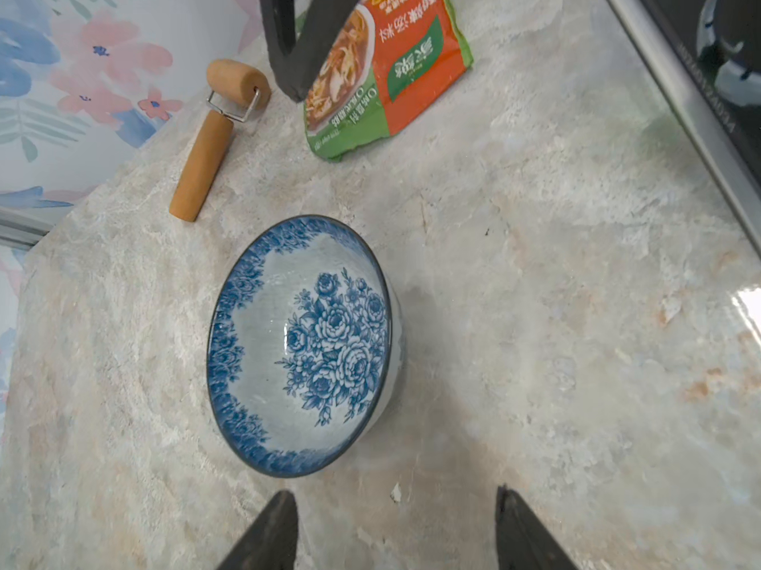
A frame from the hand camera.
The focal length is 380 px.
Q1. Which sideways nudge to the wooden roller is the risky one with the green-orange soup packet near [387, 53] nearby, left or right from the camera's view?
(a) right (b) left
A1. (a) right

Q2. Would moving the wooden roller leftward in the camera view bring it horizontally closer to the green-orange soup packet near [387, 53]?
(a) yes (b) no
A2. (b) no

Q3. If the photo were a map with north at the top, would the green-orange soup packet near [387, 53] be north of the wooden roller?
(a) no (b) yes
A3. (b) yes

